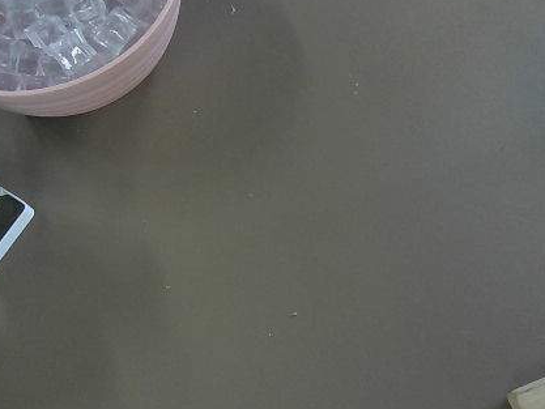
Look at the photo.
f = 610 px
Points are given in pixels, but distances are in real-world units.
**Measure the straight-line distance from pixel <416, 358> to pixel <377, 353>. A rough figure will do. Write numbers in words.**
One inch

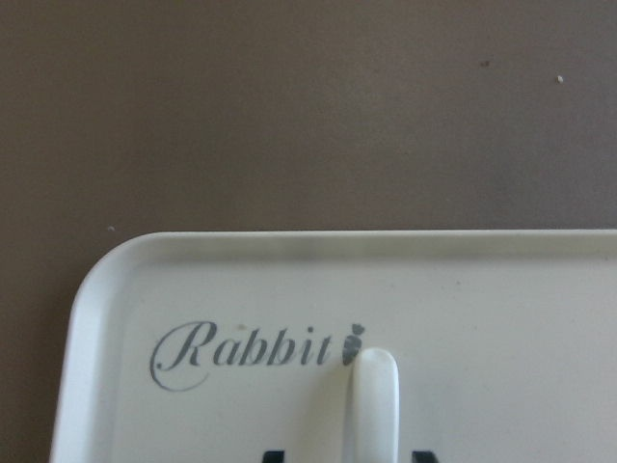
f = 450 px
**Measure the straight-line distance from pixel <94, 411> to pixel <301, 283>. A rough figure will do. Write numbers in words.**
Four inches

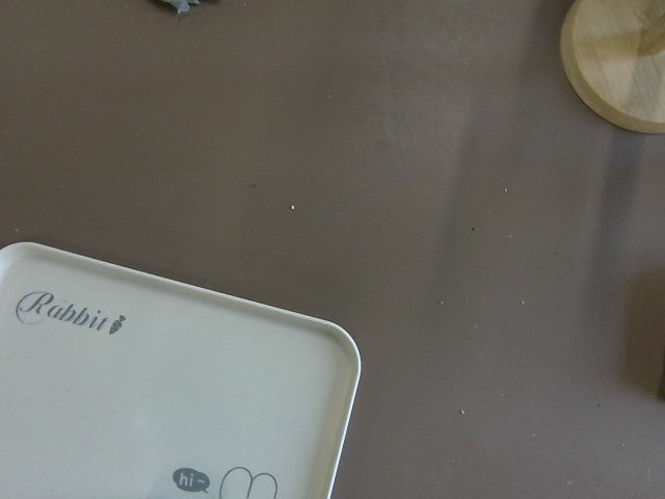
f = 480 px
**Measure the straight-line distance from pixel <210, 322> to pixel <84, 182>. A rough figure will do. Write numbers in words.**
Six inches

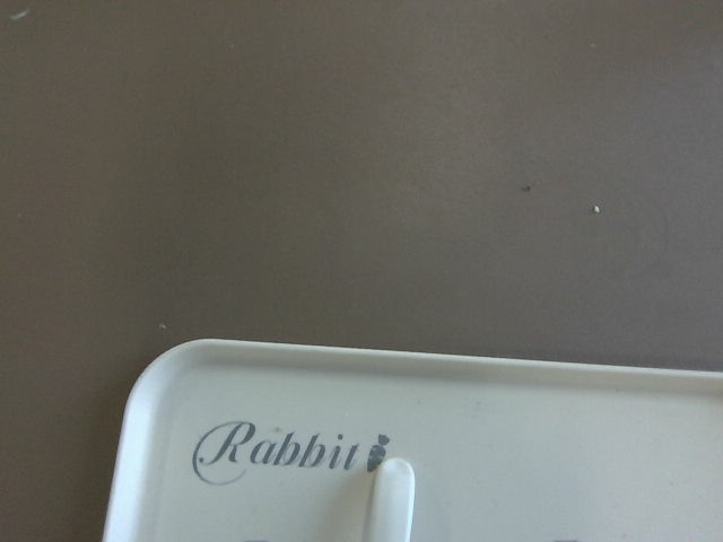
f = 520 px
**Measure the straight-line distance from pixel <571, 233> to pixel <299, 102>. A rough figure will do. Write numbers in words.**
Six inches

